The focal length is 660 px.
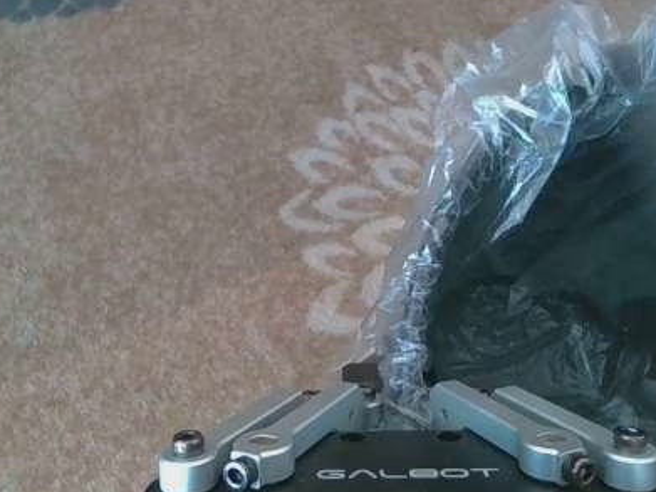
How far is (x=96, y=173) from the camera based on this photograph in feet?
1.853

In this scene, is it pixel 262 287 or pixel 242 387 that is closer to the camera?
pixel 242 387

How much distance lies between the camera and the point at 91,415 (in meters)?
0.473

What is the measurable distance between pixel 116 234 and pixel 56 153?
0.314 feet

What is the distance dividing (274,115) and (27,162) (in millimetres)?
216

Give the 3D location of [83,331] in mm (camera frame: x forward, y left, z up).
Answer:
(500, 181, -63)

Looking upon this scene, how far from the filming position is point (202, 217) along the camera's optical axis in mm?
558

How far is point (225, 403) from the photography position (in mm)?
489

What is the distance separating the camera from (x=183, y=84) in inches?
24.46

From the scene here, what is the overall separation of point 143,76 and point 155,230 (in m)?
0.166

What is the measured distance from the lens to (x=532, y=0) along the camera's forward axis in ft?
2.448

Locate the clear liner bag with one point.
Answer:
(484, 163)

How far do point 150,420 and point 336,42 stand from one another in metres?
0.407

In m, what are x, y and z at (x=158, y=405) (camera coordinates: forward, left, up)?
(0.482, 0.121, -0.114)

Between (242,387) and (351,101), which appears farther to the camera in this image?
(351,101)

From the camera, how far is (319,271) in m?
0.549

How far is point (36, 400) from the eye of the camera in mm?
474

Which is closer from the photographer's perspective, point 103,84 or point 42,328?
point 42,328
